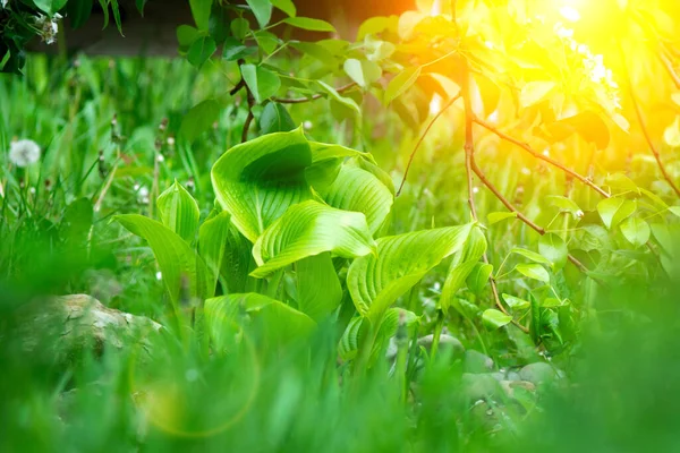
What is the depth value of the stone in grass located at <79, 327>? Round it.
6 feet
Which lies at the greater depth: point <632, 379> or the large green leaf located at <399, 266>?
The large green leaf located at <399, 266>
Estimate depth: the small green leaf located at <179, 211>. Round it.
6 feet
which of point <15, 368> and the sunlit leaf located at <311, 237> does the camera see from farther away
The sunlit leaf located at <311, 237>
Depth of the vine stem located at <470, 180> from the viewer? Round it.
7 feet
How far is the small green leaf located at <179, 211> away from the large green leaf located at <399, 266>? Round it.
1 foot
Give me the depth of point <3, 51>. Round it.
7 feet
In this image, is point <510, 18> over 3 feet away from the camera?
Yep
